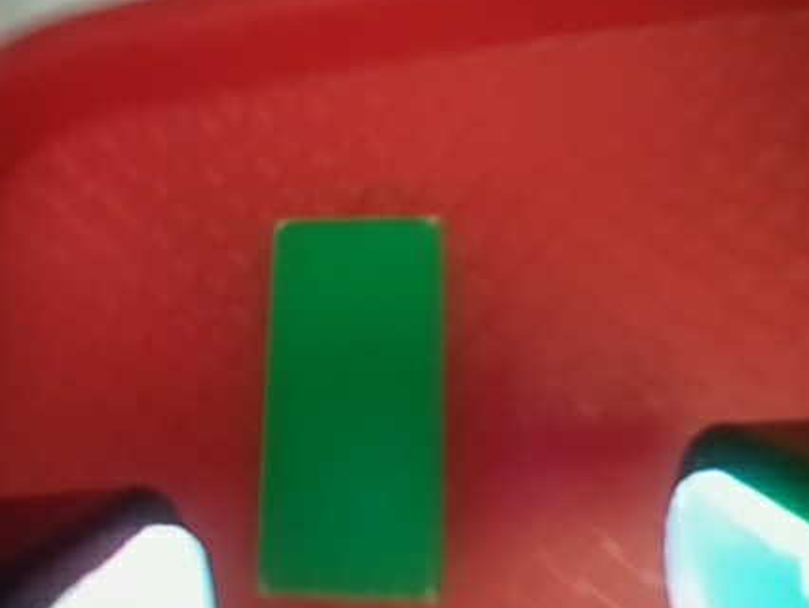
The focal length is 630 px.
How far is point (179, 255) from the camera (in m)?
0.12
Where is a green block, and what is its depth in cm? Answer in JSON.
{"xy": [354, 413], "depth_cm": 9.7}
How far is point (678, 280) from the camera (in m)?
0.11
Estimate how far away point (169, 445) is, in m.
0.11
